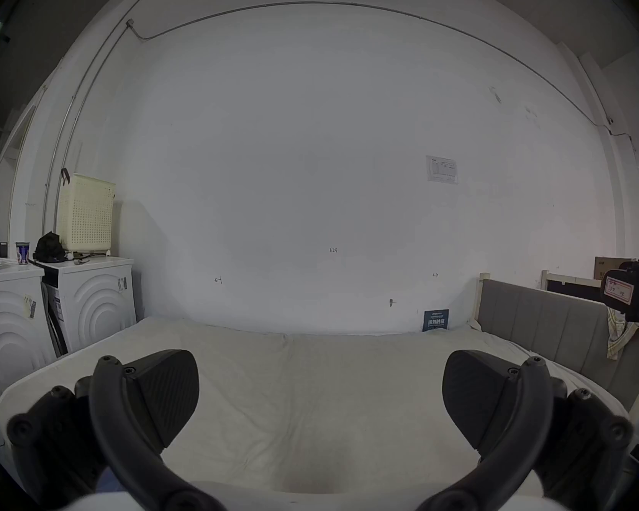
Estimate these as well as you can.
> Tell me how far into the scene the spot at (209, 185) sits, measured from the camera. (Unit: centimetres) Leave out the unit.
113.5
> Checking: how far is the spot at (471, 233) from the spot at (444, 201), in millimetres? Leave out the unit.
278
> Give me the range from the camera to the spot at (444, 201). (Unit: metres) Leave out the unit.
1.148
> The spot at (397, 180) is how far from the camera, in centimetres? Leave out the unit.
114.1
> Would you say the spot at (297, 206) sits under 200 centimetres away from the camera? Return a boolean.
True
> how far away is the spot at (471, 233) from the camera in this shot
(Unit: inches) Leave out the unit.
45.6
